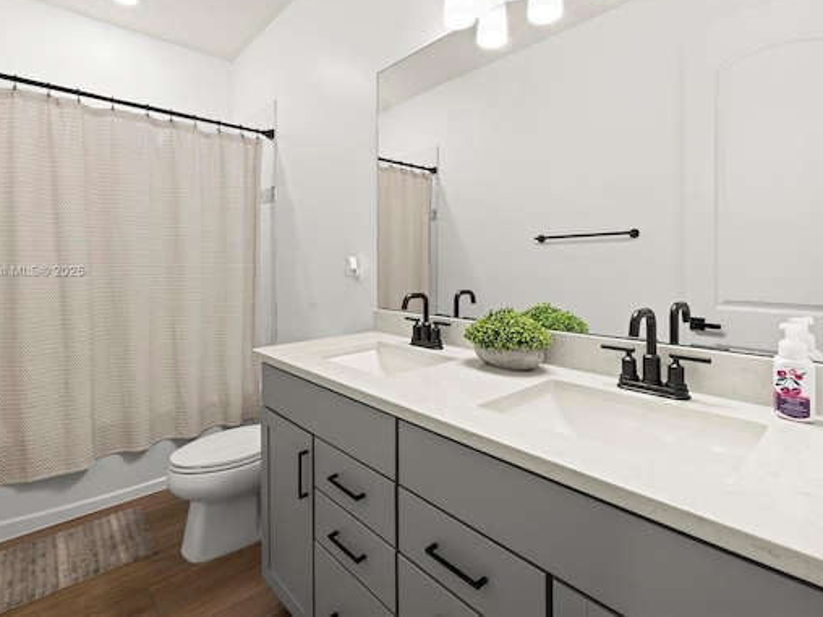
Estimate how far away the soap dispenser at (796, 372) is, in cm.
81.7
